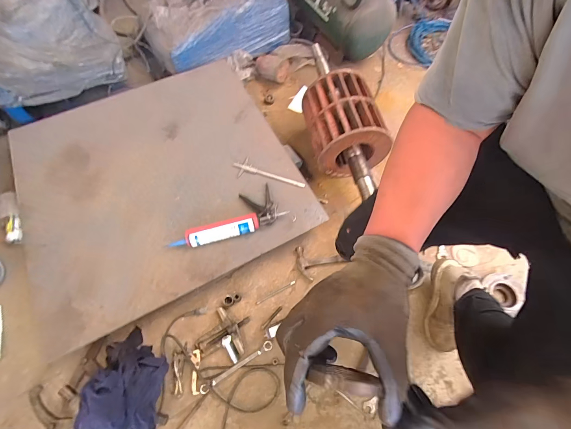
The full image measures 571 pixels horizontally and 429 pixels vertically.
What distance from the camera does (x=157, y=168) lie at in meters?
1.100

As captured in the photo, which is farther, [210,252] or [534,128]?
[210,252]

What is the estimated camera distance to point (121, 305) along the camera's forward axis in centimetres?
88.2

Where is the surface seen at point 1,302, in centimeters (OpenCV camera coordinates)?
(-99.8, 30.8, 97.9)

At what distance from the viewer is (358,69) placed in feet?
4.784

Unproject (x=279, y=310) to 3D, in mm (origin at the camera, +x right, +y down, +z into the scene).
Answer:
(-23, 333, 969)

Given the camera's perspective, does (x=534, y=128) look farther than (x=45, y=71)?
No

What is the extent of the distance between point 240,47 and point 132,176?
2.730ft

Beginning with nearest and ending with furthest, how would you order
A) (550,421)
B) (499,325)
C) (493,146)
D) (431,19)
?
1. (550,421)
2. (493,146)
3. (499,325)
4. (431,19)

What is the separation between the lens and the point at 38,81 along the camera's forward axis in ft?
3.688

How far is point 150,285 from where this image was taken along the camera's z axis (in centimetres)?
90.3

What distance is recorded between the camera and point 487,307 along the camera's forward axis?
71.3 cm

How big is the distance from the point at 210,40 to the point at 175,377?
1.370m

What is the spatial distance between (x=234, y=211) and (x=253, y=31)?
0.933 meters

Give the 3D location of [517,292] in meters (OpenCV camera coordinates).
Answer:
(0.805, 0.270, 0.966)

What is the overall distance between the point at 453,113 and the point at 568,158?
4.38 inches

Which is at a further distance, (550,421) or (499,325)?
(499,325)

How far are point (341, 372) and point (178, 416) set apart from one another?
0.812 m

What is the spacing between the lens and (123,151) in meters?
1.123

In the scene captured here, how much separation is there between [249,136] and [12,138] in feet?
3.134

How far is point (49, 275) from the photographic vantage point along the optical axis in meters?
0.933

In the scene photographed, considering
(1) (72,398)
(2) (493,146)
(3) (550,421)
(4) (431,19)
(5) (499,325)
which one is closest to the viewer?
(3) (550,421)

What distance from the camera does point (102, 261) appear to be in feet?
3.116
